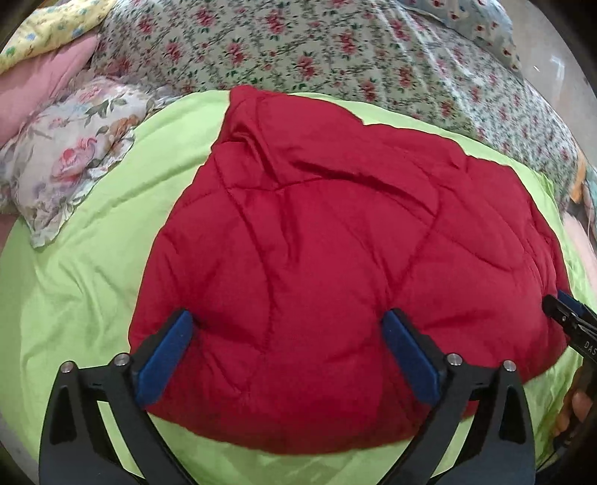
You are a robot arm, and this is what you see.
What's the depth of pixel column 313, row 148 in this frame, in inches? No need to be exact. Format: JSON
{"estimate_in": 6}
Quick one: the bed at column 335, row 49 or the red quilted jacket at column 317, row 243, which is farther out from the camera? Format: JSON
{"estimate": "bed"}
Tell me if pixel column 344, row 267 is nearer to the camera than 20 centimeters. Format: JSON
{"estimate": true}
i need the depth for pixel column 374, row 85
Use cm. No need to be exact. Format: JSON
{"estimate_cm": 39}
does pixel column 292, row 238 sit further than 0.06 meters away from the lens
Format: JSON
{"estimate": true}
